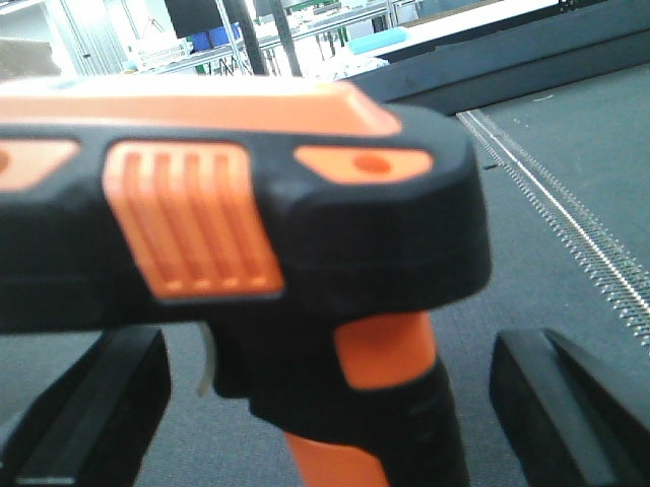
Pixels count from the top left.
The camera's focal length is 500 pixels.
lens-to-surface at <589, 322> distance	26 cm
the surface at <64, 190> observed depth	8 cm
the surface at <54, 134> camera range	8 cm
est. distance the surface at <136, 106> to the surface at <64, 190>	2 cm
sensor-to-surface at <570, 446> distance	9 cm
